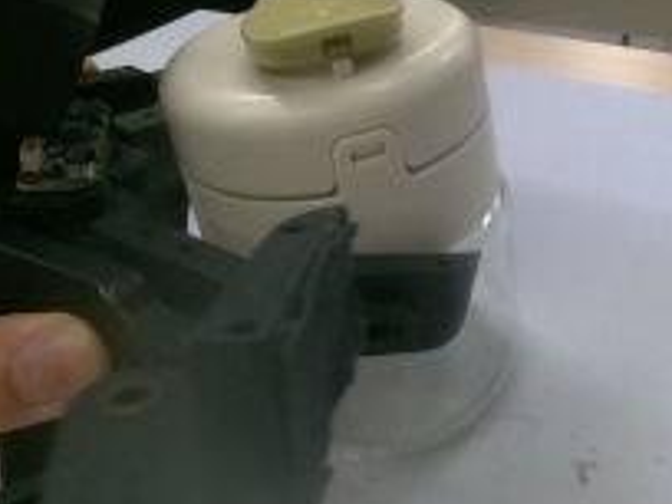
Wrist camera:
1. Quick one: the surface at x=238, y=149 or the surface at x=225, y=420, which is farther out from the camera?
The surface at x=238, y=149.
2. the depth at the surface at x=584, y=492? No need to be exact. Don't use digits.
One hundred eighty-seven millimetres.
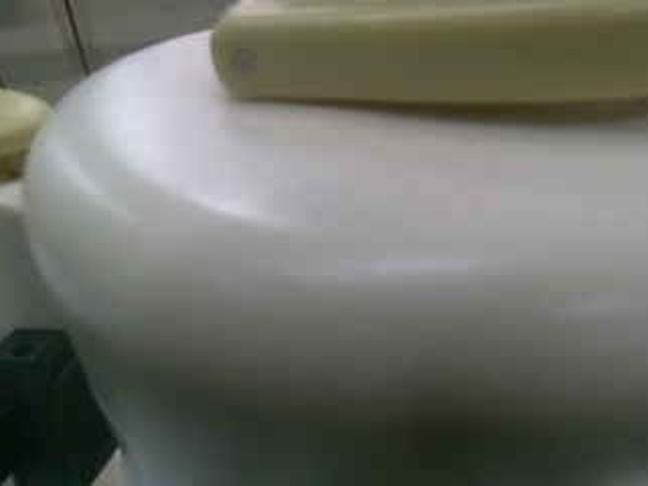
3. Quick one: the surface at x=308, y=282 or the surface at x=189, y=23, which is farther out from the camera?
The surface at x=189, y=23.
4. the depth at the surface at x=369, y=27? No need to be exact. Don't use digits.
Sixty millimetres.
